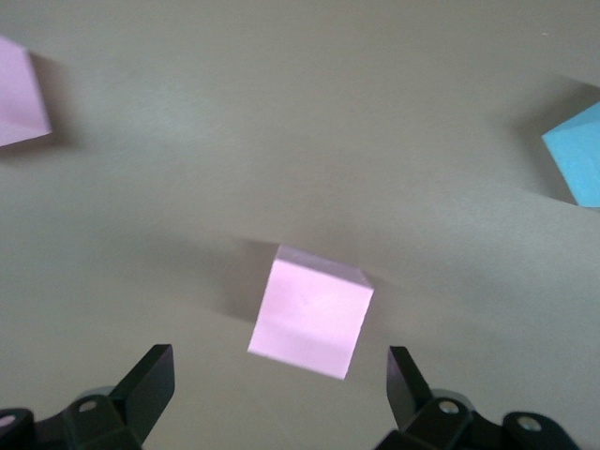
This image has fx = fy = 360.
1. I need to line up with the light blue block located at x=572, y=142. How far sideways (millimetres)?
right 190
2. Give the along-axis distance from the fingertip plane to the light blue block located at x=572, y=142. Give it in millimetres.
86
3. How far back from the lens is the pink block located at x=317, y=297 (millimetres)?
218
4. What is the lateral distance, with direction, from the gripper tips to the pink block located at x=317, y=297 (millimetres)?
right 19
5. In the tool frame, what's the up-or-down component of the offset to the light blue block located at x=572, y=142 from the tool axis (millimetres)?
up 113
